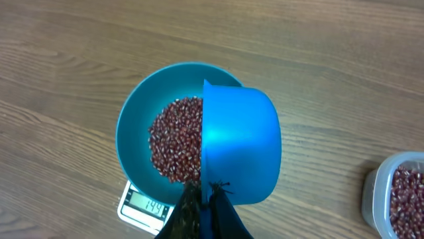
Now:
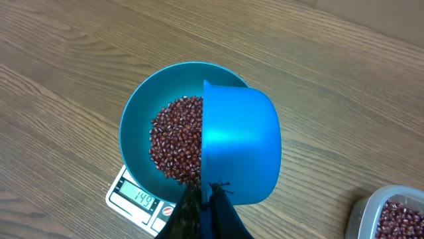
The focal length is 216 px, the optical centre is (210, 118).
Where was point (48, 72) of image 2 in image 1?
[44, 99]
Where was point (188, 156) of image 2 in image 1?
[189, 157]
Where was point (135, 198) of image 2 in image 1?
[146, 208]
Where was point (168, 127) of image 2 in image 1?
[165, 132]
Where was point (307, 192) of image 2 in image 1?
[316, 174]
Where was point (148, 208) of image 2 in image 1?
[160, 215]
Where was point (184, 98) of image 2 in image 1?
[177, 101]
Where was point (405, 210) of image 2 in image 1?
[418, 175]
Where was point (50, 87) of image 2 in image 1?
[47, 113]
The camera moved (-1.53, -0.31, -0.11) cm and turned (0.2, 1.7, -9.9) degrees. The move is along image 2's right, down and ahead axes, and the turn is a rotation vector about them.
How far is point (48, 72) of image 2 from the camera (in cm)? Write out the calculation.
Match in image 1: (44, 99)
Lens distortion: small
Corrected for the turn = (44, 99) rotated by (-0.2, -1.7, 9.9) degrees = (40, 70)
Parallax in x = 40 − 48 = -8 px, too small to triangulate
Estimated depth ≈ 38.2 cm
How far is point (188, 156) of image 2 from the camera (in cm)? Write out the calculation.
Match in image 1: (189, 157)
Lens distortion: small
Corrected for the turn = (189, 157) rotated by (-0.2, -1.7, 9.9) degrees = (176, 153)
Parallax in x = 176 − 188 = -12 px
Pixels from centre = 176 − 210 = -34 px
Depth = (focal length × move right − pixels from centre × move ahead) ÷ parallax = (216 × (-1.53) − (-34) × (-0.11)) ÷ (-12) = (-330.48 − 3.74) ÷ (-12) = -334.22 ÷ (-12) = 27.9 cm
